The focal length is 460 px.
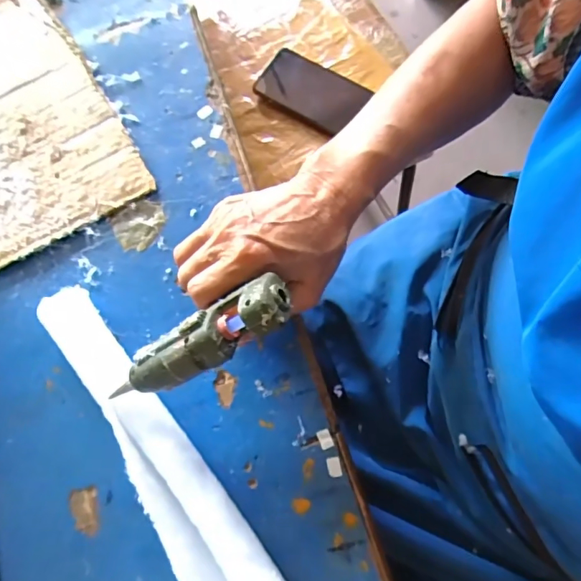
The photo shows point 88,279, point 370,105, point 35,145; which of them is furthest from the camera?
point 35,145

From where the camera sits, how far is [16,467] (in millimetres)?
322

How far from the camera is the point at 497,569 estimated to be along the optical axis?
324 millimetres

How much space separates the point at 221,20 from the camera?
713 millimetres

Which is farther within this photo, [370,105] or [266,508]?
[370,105]

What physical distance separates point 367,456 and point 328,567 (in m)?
0.110

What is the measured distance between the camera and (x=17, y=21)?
443 millimetres

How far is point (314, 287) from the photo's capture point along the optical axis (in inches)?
11.34

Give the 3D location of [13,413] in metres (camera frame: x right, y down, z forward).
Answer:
(-0.196, 0.089, 0.335)

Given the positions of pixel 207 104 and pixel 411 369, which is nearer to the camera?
pixel 411 369

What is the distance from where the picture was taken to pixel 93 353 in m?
0.324

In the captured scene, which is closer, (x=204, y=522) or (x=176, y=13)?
(x=204, y=522)

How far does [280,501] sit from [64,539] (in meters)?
0.146

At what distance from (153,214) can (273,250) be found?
146 mm

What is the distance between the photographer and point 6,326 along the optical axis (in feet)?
1.178

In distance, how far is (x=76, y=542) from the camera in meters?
0.302

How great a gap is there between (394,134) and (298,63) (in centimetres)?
41.6

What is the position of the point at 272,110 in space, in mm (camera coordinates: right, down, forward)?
(-22, -245, 648)

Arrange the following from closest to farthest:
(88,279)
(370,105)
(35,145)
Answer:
(370,105), (88,279), (35,145)

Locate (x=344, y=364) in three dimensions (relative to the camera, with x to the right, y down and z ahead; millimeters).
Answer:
(47, 63, 383)

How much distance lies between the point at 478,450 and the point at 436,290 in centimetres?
13.0

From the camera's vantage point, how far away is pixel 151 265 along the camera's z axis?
35.8 centimetres

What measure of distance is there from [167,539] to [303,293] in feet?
0.553
